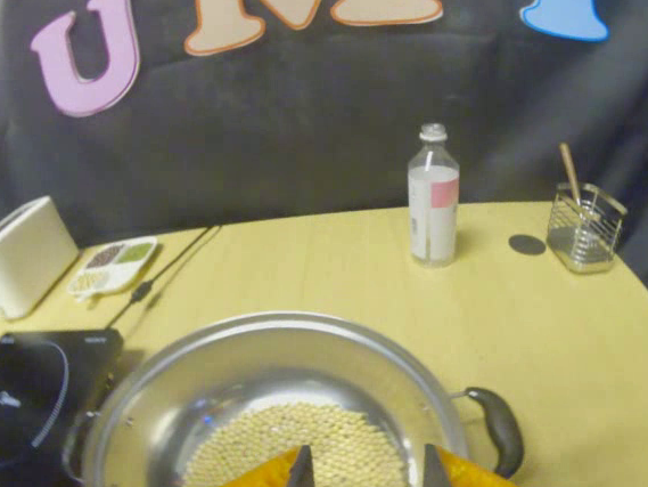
Operator: How far away does point x=243, y=196 sit from the point where this was shot in cm? Tell me briefly.
Robot: Somewhere near 61.4 cm.
Operator: What's the distance from my viewpoint to point x=99, y=383 in cm? Tell me briefly.
Robot: That's 30.0 cm.
Operator: I need to know which is nearer the camera, point x=180, y=310 or point x=589, y=383. Tell me briefly.
Robot: Point x=589, y=383 is nearer.
Operator: Is point x=636, y=464 farther from the camera than point x=445, y=282?
Robot: no
